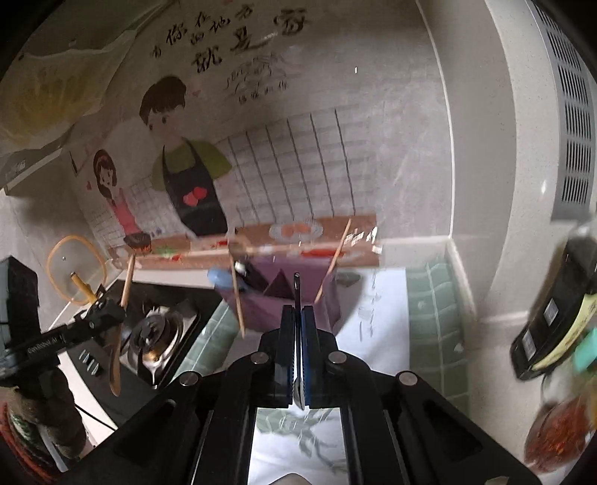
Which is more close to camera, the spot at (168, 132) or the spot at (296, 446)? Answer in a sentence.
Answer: Of the two, the spot at (168, 132) and the spot at (296, 446), the one nearest the camera is the spot at (296, 446).
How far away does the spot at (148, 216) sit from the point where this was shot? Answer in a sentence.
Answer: The estimated depth of the spot at (148, 216) from the camera is 58.8 cm.
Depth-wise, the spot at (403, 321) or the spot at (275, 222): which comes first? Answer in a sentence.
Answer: Between the spot at (403, 321) and the spot at (275, 222), the one more in the foreground is the spot at (403, 321).
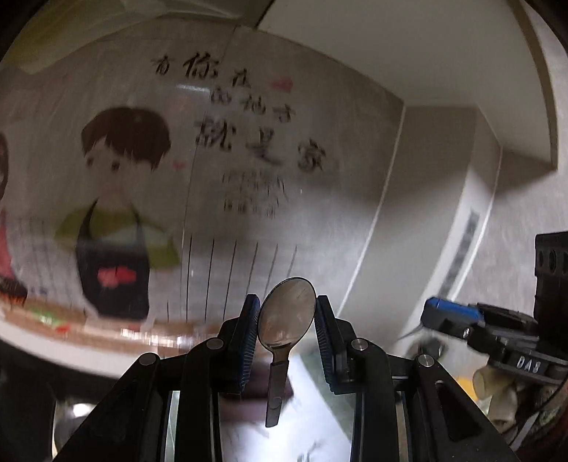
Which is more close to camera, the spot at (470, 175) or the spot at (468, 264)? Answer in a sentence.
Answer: Of the two, the spot at (470, 175) and the spot at (468, 264), the one nearest the camera is the spot at (470, 175).
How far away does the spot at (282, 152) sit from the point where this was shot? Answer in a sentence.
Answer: The estimated depth of the spot at (282, 152) from the camera is 36.9 cm.
